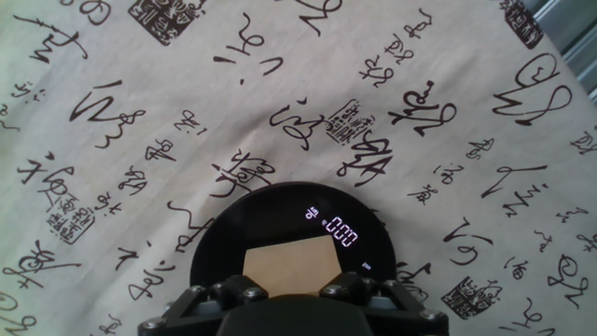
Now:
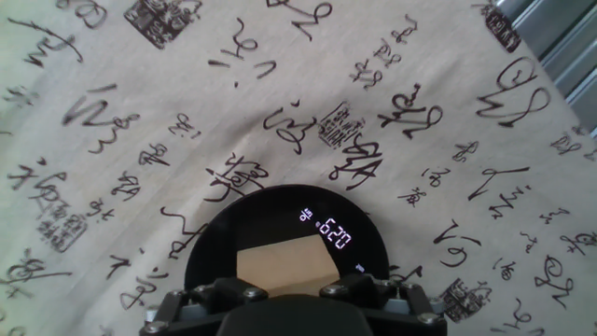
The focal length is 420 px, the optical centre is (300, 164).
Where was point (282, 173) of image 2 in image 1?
[289, 169]
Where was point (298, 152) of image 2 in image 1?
[306, 148]
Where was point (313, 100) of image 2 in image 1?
[321, 97]
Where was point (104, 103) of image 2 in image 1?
[110, 99]
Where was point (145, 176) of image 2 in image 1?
[151, 171]
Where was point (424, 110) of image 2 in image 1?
[437, 108]
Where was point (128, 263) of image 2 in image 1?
[136, 255]
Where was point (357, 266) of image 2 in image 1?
[364, 264]
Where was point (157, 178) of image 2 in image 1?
[163, 173]
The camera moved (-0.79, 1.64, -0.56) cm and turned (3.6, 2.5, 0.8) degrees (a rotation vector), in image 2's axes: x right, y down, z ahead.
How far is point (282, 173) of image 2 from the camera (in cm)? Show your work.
Same point in image 1: (289, 169)
Lens distortion: small
With the camera's turn undone = (289, 169) rotated by (-3.6, -2.5, -0.8) degrees = (271, 196)
Shift in y = 196 − 173 = 23 px
Pixels from centre = 196 − 164 = 32 px
Depth = (focal length × move down − pixels from centre × move ahead) / shift = (420 × 1.64 − 32 × (-0.56)) / 23 = (688.8 − (-17.92)) / 23 = 706.72 / 23 = 30.7 cm
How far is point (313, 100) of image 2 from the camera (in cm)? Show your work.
Same point in image 1: (321, 97)
Lens distortion: small
With the camera's turn undone = (321, 97) rotated by (-3.6, -2.5, -0.8) degrees = (302, 124)
Shift in y = 124 − 100 = 24 px
Pixels from centre = 124 − 164 = -40 px
Depth = (focal length × move down − pixels from centre × move ahead) / shift = (420 × 1.64 − (-40) × (-0.56)) / 24 = (688.8 − 22.4) / 24 = 666.4 / 24 = 27.8 cm
